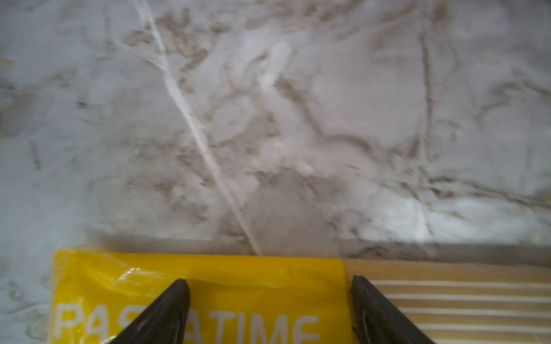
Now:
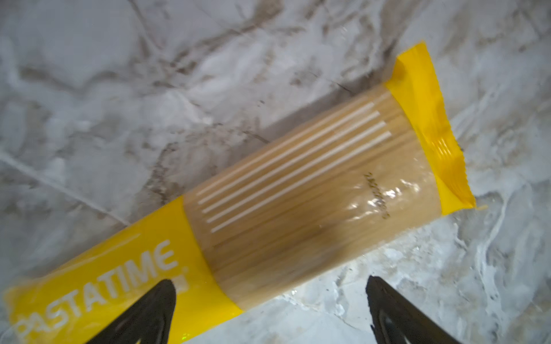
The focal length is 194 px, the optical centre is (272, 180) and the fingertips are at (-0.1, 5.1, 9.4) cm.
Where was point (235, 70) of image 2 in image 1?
[486, 228]
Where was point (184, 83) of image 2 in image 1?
[431, 204]
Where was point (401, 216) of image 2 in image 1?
out of view
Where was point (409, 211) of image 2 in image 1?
out of view
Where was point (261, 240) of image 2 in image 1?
out of view
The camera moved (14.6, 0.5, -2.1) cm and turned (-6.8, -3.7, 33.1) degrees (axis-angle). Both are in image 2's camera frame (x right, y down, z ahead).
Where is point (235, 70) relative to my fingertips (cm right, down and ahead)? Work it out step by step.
Match in image 1: (486, 228)
Lens distortion: small
Corrected for the turn = (486, 228) rotated by (6.8, 3.7, -33.1) degrees = (503, 69)
Disparity in x = 503 - 235 = 268 px
Pixels from centre = 503 - 272 = 231 px
Depth = (focal length * move right - pixels from centre * move ahead) / disparity = (194 * 14.6 - 231 * (-2.1)) / 268 = (2832.4 - (-485.1)) / 268 = 3317.5 / 268 = 12.4 cm
Right of the camera ≈ -2.3 cm
Down from the camera ≈ -6.6 cm
Offset = (right, down, depth) - fingertips = (-2.3, -6.6, 12.4) - (-0.1, 5.1, 9.4) = (-2.2, -11.7, 3.0) cm
Between the fingers? no
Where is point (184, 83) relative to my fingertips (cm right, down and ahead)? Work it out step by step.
Match in image 1: (431, 204)
Lens distortion: small
Corrected for the turn = (431, 204) rotated by (6.8, 3.7, -33.1) degrees = (436, 81)
Disparity in x = 436 - 184 = 252 px
Pixels from centre = 436 - 272 = 164 px
Depth = (focal length * move right - pixels from centre * move ahead) / disparity = (194 * 14.6 - 164 * (-2.1)) / 252 = (2832.4 - (-344.4)) / 252 = 3176.8 / 252 = 12.6 cm
Right of the camera ≈ -5.7 cm
Down from the camera ≈ -6.0 cm
Offset = (right, down, depth) - fingertips = (-5.7, -6.0, 12.6) - (-0.1, 5.1, 9.4) = (-5.6, -11.1, 3.2) cm
Between the fingers? no
